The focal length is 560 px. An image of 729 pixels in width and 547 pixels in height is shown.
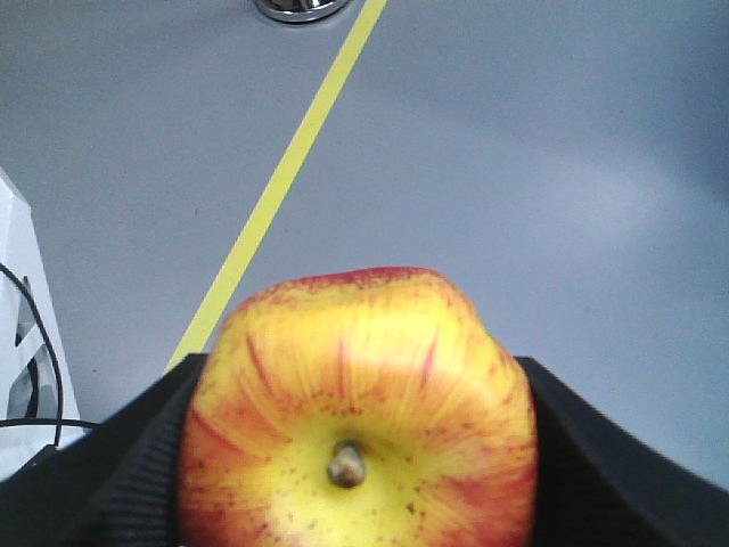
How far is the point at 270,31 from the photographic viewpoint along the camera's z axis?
1.611 metres

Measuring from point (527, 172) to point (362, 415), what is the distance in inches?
50.86

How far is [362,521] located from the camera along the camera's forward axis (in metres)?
0.093

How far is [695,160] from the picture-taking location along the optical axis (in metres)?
1.266

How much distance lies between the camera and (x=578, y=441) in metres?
0.085

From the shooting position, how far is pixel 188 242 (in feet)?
4.417

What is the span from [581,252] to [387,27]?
814 millimetres

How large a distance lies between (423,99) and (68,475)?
4.718 feet

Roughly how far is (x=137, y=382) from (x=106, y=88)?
34.23 inches

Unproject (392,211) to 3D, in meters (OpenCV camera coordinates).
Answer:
(0.057, -0.099, 1.318)

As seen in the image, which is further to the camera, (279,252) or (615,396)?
(279,252)

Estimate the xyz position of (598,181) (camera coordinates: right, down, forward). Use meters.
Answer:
(0.520, -0.162, 1.277)

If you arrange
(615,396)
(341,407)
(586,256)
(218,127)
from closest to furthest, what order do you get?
(341,407) < (615,396) < (586,256) < (218,127)

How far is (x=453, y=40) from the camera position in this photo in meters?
1.502

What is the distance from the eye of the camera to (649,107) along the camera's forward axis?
133.8cm

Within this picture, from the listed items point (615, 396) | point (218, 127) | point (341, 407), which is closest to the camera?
point (341, 407)

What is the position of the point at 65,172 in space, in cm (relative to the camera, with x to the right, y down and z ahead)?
(-79.5, -21.2, 148.1)

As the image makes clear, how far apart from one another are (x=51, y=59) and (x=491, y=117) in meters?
1.296

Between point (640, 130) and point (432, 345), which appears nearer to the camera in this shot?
point (432, 345)

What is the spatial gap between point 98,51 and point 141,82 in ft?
0.675

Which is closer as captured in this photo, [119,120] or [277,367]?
[277,367]

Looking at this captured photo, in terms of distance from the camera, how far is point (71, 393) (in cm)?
59.1

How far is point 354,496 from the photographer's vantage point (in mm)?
95
